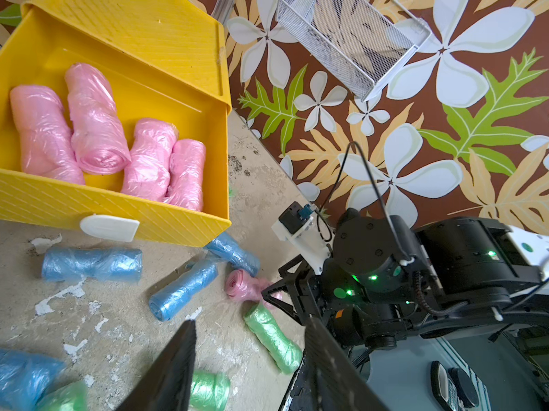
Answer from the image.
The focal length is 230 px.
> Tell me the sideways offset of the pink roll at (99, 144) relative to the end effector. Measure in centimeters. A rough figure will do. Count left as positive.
+13
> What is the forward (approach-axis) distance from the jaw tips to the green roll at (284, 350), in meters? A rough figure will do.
0.17
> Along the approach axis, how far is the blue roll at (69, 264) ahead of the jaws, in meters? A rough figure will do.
0.14
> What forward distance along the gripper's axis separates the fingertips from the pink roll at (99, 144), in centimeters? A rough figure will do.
13
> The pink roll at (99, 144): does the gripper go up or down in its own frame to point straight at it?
up
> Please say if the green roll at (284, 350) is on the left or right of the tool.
right
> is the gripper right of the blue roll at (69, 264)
yes
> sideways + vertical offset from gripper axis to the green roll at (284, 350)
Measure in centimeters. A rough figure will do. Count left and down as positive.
(-5, +28)
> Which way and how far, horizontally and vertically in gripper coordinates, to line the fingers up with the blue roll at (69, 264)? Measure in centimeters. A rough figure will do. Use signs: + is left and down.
(+21, +9)
